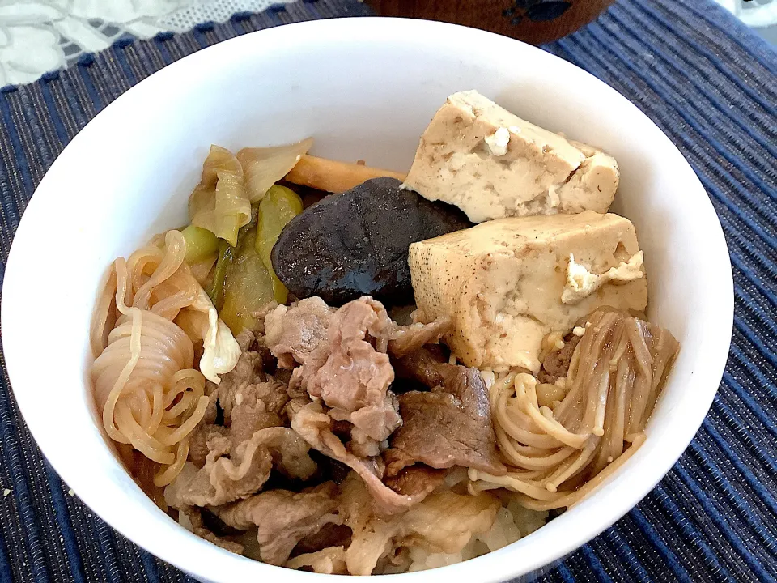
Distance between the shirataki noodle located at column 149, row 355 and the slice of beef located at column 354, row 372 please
5.3 cm.
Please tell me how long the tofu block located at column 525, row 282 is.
5.2 cm.
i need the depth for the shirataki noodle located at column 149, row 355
23.3 cm.
